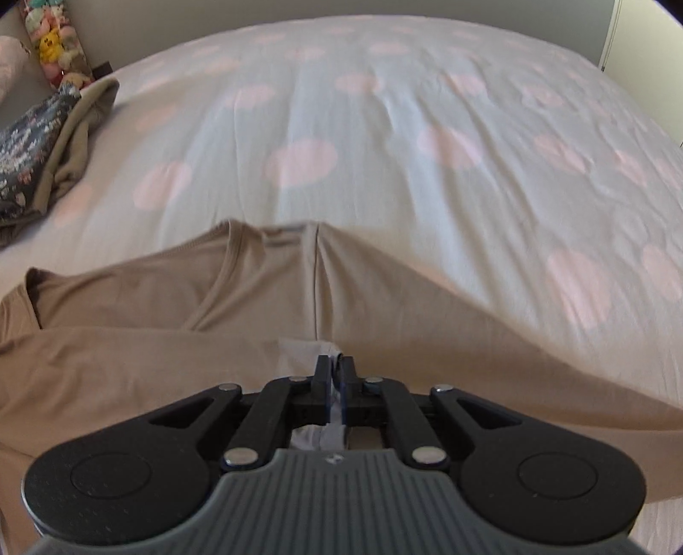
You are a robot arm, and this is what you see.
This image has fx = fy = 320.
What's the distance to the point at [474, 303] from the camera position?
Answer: It's 207 millimeters away.
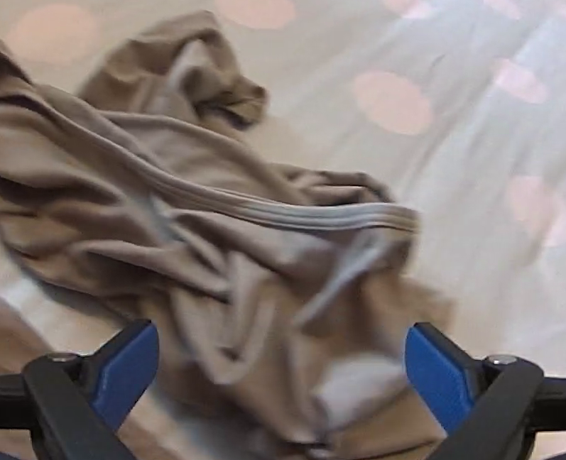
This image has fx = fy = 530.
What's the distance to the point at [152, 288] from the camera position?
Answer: It's 234 millimeters away.
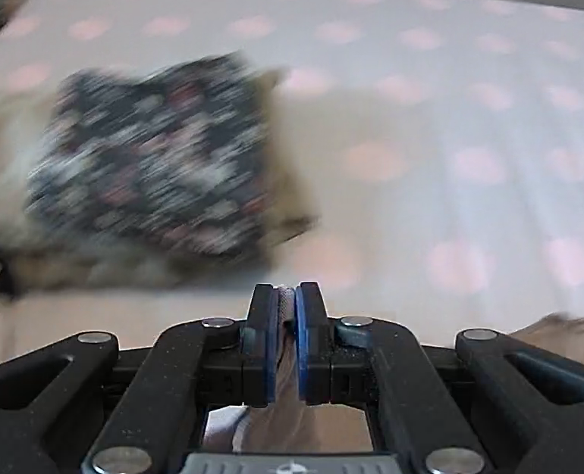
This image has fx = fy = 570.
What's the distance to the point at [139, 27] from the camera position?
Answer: It's 912 millimeters away.
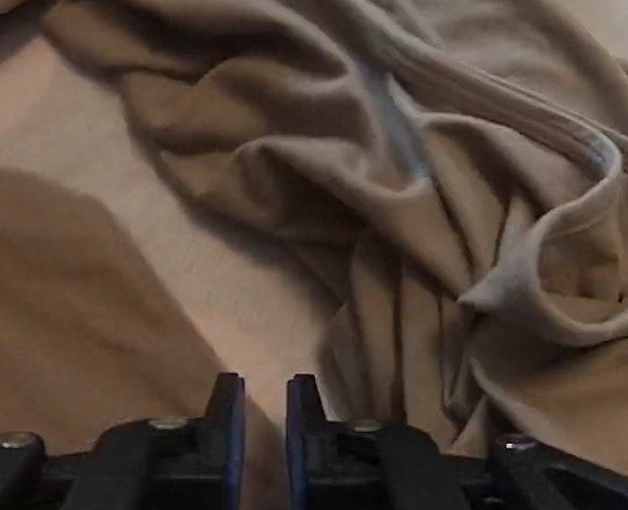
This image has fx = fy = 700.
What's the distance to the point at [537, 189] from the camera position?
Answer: It's 162 millimeters away.
